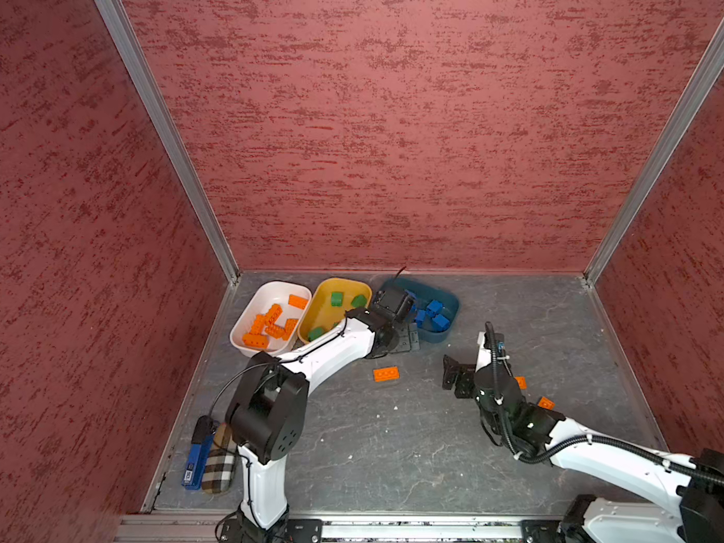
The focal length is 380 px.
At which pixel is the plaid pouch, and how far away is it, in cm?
(219, 473), 80.3 cm
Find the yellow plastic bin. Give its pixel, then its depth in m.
(328, 300), 1.162 m
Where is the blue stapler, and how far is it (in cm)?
(197, 456), 82.7 cm
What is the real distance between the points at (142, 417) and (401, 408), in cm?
59.1
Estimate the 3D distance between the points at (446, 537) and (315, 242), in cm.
86.9
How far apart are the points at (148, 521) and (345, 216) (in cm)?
86.4
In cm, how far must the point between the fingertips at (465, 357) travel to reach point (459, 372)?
9.4
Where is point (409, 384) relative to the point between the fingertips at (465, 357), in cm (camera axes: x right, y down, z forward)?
-12.1, 9.0, 15.0
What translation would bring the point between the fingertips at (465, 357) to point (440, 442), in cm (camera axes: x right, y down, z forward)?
-4.9, 20.8, 5.2
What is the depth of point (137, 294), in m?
0.822
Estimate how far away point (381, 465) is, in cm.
86.1
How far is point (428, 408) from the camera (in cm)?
94.3
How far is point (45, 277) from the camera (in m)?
0.605
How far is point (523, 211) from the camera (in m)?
1.081
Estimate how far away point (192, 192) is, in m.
1.015
